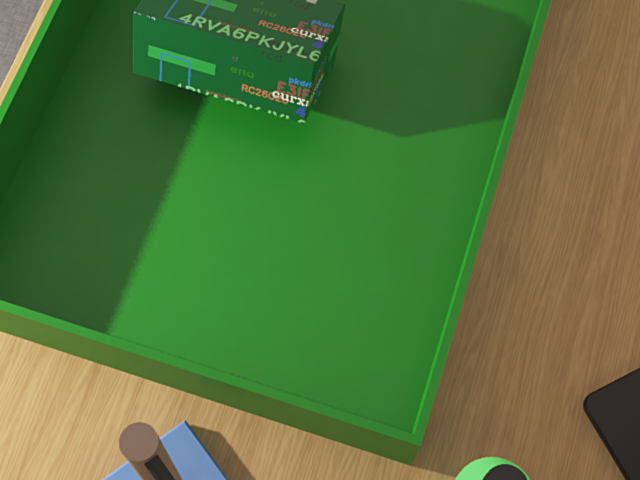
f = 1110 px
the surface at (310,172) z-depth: 95.8 cm
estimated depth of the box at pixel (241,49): 90.2 cm
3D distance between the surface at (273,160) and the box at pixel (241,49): 10.7 cm
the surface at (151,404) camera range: 88.1 cm
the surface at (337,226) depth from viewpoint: 93.9 cm
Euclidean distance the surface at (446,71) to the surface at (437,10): 6.5 cm
